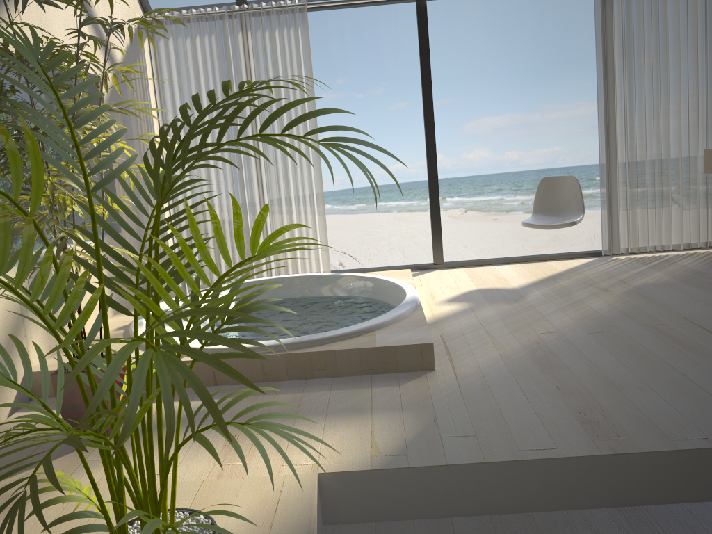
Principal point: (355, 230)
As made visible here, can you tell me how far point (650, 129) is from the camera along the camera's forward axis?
179 inches

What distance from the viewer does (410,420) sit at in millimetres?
2224

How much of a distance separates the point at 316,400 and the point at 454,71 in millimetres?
13145

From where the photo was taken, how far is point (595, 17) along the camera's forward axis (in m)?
4.44

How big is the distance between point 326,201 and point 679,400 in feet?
42.4

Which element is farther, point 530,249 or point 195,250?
point 530,249

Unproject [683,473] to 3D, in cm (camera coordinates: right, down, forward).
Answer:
(100, 74, 187)

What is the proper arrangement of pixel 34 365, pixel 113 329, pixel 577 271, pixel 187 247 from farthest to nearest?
pixel 577 271, pixel 113 329, pixel 34 365, pixel 187 247

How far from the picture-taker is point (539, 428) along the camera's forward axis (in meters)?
2.08

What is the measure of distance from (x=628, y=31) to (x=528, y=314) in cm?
243

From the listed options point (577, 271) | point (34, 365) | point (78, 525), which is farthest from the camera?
point (577, 271)

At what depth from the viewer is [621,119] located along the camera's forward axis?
4.55m

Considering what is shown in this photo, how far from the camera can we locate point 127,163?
1263 millimetres

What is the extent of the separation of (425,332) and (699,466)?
48.6 inches

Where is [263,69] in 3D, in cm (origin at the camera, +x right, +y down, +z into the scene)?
(-69, -120, 460)

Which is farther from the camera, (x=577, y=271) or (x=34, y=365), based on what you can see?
(x=577, y=271)

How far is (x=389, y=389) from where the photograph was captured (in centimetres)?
252

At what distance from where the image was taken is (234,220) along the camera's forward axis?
97cm

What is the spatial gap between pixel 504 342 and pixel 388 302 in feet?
3.31

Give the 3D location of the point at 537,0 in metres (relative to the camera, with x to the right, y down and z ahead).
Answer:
(4.14, -5.24, 14.03)

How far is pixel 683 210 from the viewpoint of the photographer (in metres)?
4.64

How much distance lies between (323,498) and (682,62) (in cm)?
413

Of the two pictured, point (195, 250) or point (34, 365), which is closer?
point (34, 365)
